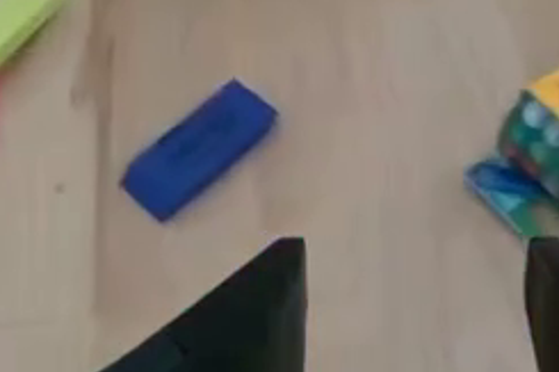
Q1. Please tell me how long the eraser at (181, 165) is.
A1. 0.050 meters

Q2. The eraser at (181, 165) is how far from the camera?
A2. 0.228 meters

